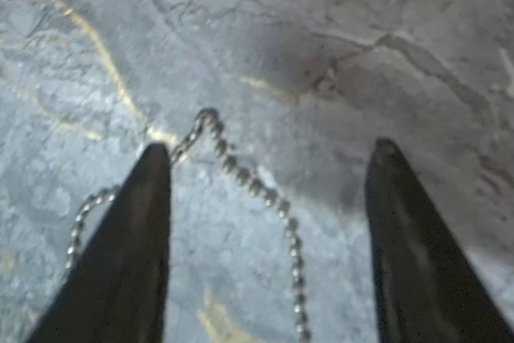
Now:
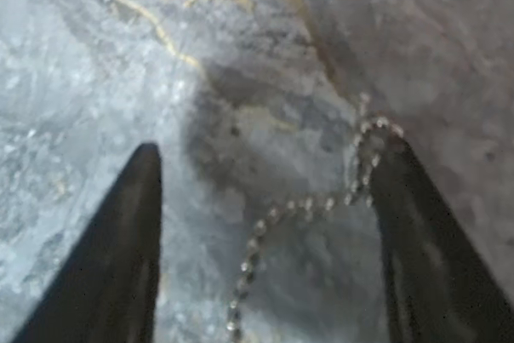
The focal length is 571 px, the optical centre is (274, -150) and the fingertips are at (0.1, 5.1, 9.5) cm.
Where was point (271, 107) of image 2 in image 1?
[83, 123]
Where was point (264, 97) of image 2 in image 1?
[78, 115]
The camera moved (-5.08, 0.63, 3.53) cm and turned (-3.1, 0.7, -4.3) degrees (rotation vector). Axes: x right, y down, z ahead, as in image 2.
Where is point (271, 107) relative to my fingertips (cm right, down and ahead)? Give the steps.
Same point in image 1: (83, 123)
Lens distortion: small
Without the rotation = (83, 123) rotated by (3.1, -0.7, 4.3) degrees = (61, 72)
Shift in x = 61 - 271 = -210 px
Pixels from centre = 61 - 274 = -213 px
Depth = (focal length * move right - pixels from centre * move ahead) / shift = (571 * (-5.08) - (-213) * 3.53) / (-210) = (-2900.68 - (-751.89)) / (-210) = -2148.79 / (-210) = 10.2 cm
Right of the camera: about -0.1 cm
Down from the camera: about 4.3 cm
Offset = (right, down, depth) - fingertips = (-0.1, 4.3, 10.2) - (0.1, 5.1, 9.5) = (-0.2, -0.8, 0.7) cm
If I closed now, would that point be between the fingertips? maybe
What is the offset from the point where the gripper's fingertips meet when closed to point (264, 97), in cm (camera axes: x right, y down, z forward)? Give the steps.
Same point in image 1: (78, 115)
Lens distortion: small
Without the rotation = (78, 115) rotated by (3.1, -0.7, 4.3) degrees = (57, 64)
Shift in x = 57 - 264 = -207 px
Pixels from centre = 57 - 274 = -217 px
Depth = (focal length * move right - pixels from centre * move ahead) / shift = (571 * (-5.08) - (-217) * 3.53) / (-207) = (-2900.68 - (-766.01)) / (-207) = -2134.67 / (-207) = 10.3 cm
Right of the camera: about -0.2 cm
Down from the camera: about 4.2 cm
Offset = (right, down, depth) - fingertips = (-0.2, 4.2, 10.3) - (0.1, 5.1, 9.5) = (-0.3, -0.9, 0.8) cm
If I closed now, would that point be between the fingertips? maybe
